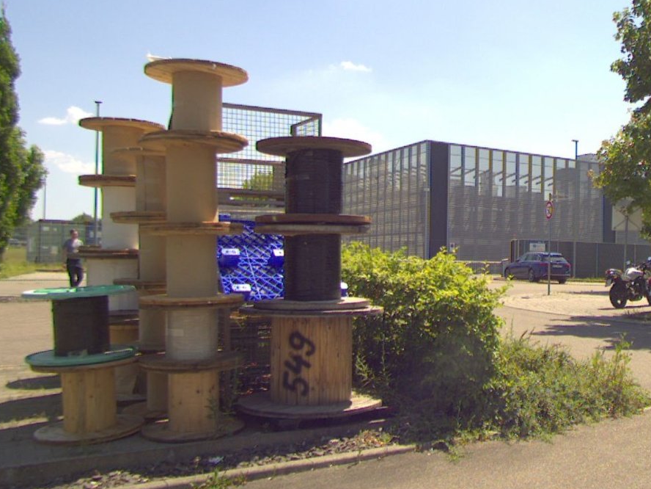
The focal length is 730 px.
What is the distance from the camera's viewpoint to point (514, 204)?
53071mm

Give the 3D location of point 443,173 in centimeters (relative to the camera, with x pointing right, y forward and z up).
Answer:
(842, 5079, 482)

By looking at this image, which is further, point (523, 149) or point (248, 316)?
point (523, 149)

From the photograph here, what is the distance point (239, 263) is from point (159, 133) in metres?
1.82

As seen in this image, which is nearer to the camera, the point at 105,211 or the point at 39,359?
the point at 39,359

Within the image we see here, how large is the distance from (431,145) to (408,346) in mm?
44215

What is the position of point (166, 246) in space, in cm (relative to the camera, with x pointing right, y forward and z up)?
(-123, 613, -2)

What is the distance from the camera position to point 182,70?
19.7 ft

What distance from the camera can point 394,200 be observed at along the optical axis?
54760 mm

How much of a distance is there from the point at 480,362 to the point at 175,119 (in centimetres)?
320

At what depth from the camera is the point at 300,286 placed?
6.24 m

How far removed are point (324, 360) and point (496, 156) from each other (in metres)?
48.5

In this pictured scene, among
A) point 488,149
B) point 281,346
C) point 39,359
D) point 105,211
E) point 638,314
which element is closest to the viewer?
point 39,359

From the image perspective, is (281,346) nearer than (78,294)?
No

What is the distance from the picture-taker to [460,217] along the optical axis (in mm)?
51137

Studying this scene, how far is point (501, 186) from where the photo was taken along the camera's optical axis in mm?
52557

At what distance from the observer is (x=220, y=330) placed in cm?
716

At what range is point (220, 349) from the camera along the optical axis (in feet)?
23.4

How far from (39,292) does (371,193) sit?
53.0m

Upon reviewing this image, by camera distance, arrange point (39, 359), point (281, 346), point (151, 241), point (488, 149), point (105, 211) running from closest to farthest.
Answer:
point (39, 359) < point (281, 346) < point (151, 241) < point (105, 211) < point (488, 149)

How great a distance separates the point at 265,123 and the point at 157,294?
243 cm

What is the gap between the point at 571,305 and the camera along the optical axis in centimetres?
1792

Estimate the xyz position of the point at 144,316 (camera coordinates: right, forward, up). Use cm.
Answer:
(-153, 670, -61)
